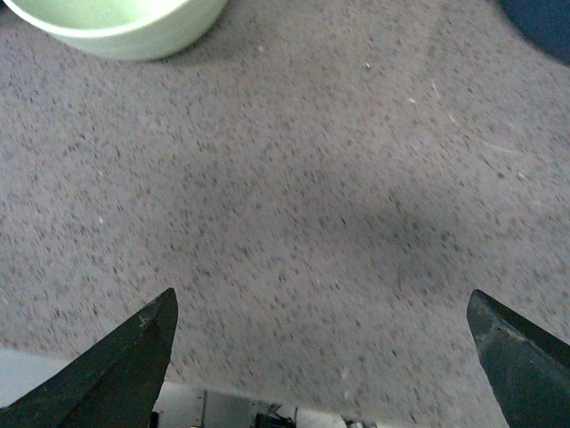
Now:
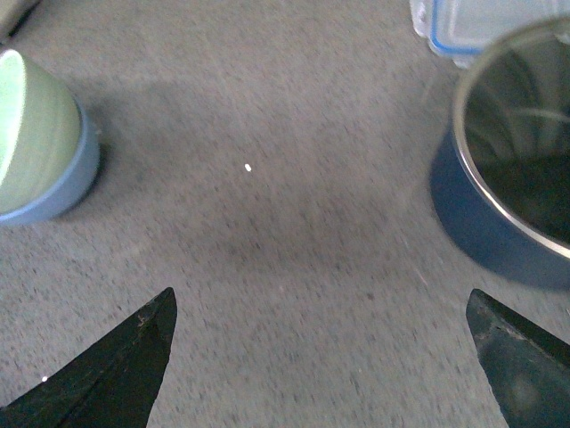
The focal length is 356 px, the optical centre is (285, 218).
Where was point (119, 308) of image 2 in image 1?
[81, 134]
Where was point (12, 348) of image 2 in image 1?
out of view
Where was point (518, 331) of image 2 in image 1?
on the gripper
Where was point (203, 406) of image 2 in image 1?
[206, 239]
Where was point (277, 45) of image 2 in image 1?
out of view
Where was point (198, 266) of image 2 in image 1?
[182, 76]
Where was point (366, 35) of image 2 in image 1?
out of view
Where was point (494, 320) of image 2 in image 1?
on the gripper
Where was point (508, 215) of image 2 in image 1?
out of view
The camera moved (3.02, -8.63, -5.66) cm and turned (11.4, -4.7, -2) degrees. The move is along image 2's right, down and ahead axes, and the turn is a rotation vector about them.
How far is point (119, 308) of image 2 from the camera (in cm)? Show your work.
Match in image 1: (81, 134)
Lens distortion: small
With the camera's turn undone = (81, 134) rotated by (-11.4, 4.7, 2) degrees = (125, 202)
Parallax in y = 202 − 308 = -106 px
Pixels from centre = 202 − 218 = -16 px
Depth = (focal length × move down − pixels from centre × move ahead) / parallax = (356 × (-8.63) − (-16) × (-5.66)) / (-106) = (-3072.28 − 90.56) / (-106) = -3162.84 / (-106) = 29.8 cm
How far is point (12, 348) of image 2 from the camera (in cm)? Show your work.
Match in image 1: out of view, so can't triangulate
Depth by eye ≈ 29.7 cm
